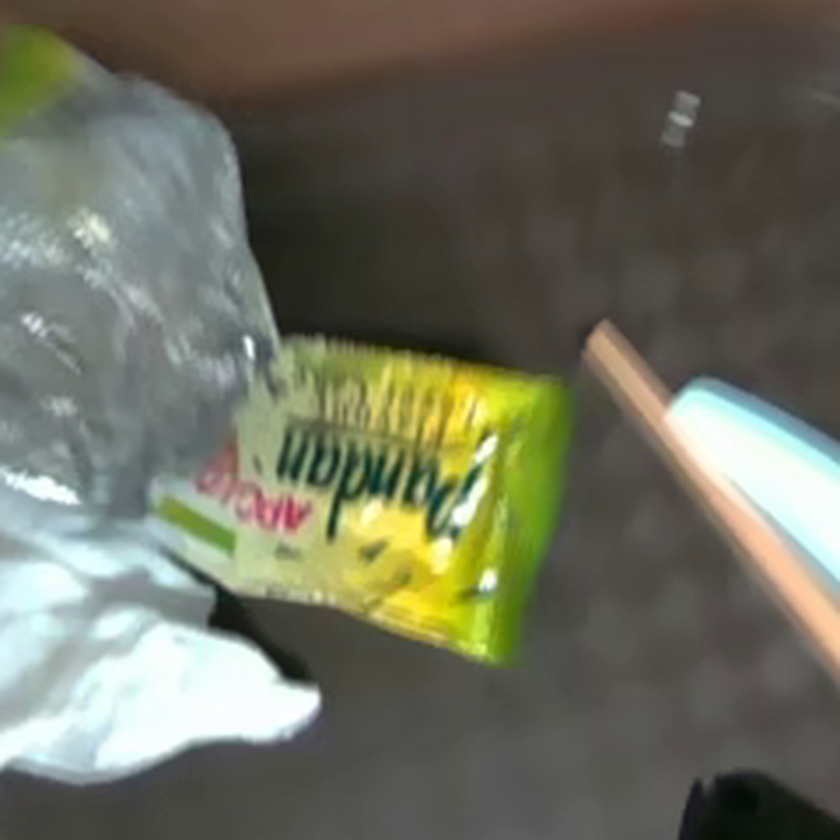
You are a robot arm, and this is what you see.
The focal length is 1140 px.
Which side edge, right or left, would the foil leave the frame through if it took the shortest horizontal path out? left
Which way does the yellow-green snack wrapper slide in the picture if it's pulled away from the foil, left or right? right
